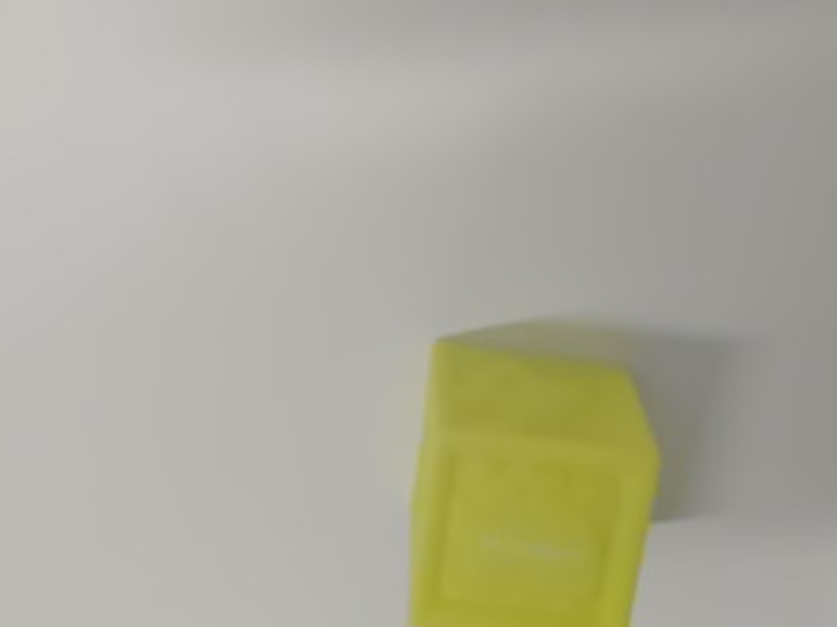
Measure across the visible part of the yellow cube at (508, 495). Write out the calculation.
Real span ~ 5.6 cm
Opposite edges: (416, 484), (649, 513)
Span in the image = sqrt((649 - 416)**2 + (513 - 484)**2) = 235 px
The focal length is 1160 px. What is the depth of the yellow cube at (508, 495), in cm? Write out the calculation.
Depth = focal length * real span / span in the image = 1160 * 5.6 / 235 = 27.6 cm
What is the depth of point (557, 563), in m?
0.283
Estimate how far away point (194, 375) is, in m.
0.327
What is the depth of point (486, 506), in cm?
27.8
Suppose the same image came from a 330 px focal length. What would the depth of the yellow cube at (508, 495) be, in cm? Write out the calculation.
Depth = focal length * real span / span in the image = 330 * 5.6 / 235 = 7.9 cm
